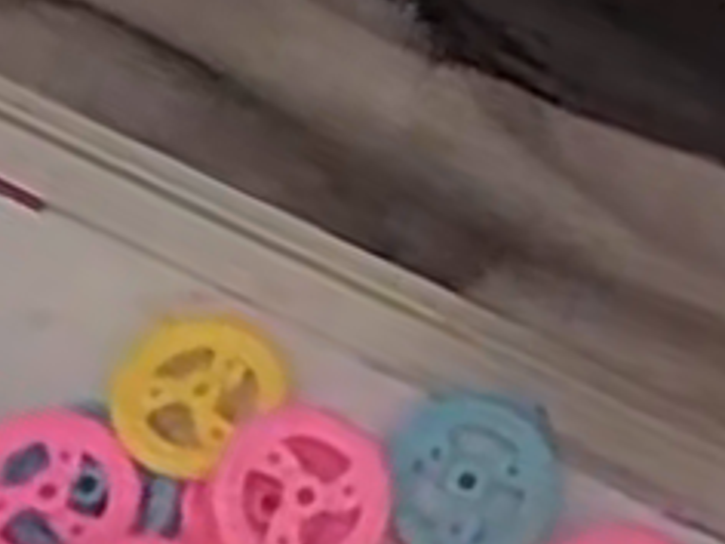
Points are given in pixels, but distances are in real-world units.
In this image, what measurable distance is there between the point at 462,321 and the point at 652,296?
0.139 feet

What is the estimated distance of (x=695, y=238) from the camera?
442 millimetres

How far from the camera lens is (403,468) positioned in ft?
1.127

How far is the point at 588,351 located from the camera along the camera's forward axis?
0.431 meters

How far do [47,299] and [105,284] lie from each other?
1.1 centimetres

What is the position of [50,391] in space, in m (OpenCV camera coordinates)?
(-0.056, 0.022, 0.370)

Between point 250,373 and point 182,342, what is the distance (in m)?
0.014

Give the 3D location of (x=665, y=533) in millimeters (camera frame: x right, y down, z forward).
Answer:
(51, 44, 339)

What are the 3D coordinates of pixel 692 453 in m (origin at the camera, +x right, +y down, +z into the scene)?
(0.070, 0.038, 0.421)

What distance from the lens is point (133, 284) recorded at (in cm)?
37.6

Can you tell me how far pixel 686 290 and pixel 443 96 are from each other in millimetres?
69

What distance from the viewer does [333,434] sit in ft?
1.110

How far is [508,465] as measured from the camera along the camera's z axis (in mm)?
342

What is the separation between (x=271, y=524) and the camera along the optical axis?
33.3 cm

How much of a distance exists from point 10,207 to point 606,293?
13.3 cm

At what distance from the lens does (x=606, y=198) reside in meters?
0.443

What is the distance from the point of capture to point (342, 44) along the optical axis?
0.446 meters

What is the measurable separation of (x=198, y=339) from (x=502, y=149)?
116 mm
